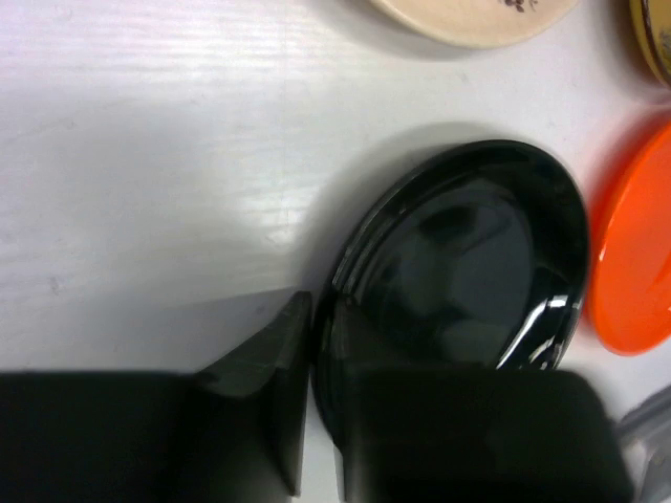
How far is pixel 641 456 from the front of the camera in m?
0.329

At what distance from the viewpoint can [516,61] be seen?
165 mm

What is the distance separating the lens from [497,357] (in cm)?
19.8

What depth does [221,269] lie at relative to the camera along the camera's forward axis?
13.4 centimetres

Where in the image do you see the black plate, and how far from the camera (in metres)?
(471,252), 0.173 metres

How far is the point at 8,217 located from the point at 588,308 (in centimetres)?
26.1

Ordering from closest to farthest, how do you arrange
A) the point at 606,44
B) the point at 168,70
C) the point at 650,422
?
the point at 168,70 < the point at 606,44 < the point at 650,422

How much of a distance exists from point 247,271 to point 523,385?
0.114 m

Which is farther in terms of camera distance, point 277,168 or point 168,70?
point 277,168

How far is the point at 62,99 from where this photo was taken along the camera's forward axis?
4.00 inches

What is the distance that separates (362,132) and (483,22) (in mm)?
56

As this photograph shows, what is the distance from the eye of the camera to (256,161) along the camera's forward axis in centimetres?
12.9

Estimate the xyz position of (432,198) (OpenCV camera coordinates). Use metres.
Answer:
(0.035, -0.022, 0.154)

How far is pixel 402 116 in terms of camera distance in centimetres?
14.8

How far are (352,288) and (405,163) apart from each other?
0.167 feet

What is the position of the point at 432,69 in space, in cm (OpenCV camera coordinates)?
(3.4, -6.8, 14.8)

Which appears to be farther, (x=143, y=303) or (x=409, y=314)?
(x=409, y=314)

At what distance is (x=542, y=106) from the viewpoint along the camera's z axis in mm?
179
